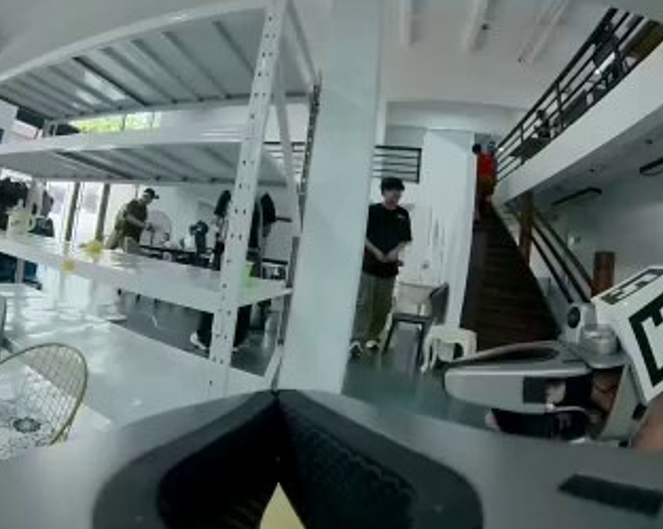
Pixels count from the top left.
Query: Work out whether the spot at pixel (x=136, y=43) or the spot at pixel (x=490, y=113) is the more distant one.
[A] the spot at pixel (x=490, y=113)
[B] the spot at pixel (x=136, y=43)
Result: [A]
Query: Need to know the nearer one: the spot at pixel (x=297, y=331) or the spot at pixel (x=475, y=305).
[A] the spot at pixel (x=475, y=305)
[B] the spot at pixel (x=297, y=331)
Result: [B]
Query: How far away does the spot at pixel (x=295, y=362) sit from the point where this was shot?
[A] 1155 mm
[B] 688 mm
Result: [A]
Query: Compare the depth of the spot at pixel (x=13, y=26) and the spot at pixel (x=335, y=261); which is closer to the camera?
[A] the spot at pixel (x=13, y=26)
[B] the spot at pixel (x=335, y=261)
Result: [B]
